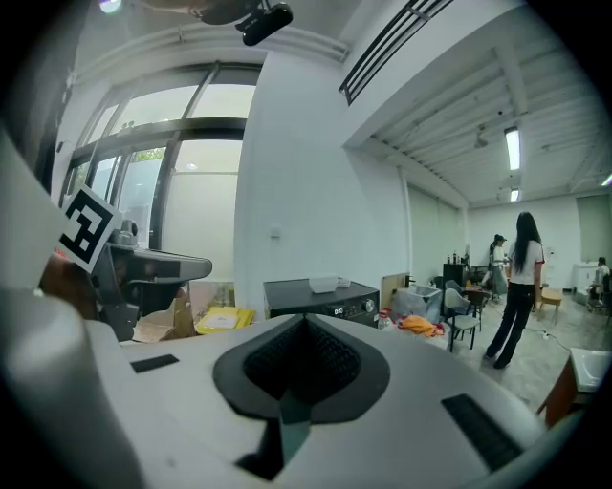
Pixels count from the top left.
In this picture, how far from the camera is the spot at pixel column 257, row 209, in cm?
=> Its depth is about 131.1 cm.
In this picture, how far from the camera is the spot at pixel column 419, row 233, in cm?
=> Its depth is about 234.8 cm.
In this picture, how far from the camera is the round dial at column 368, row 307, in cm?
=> Its depth is about 69.2 cm.
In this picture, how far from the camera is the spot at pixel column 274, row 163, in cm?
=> Its depth is about 136.8 cm.
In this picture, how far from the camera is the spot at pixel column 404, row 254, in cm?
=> Its depth is about 197.5 cm.
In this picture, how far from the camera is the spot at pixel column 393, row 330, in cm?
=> Its depth is about 109.3 cm.
